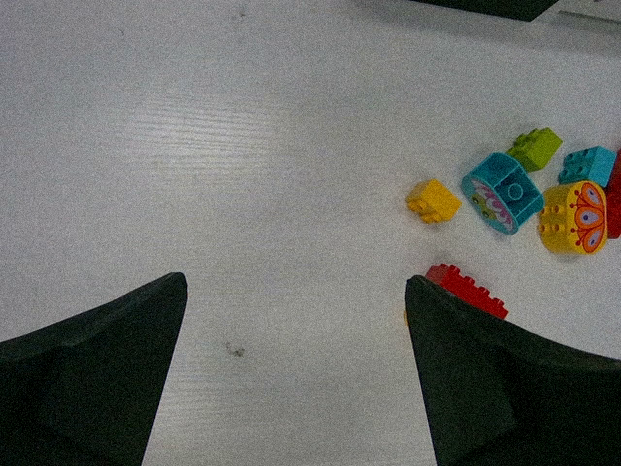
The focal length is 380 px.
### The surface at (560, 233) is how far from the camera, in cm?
31.9

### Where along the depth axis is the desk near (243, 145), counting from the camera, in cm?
30.5

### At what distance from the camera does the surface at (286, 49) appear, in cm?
31.1

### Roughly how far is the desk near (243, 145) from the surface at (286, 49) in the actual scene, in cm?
8.8

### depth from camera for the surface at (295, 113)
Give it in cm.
31.2

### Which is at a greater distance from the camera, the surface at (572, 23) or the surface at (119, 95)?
surface at (572, 23)

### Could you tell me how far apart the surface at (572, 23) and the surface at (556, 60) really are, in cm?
3.5

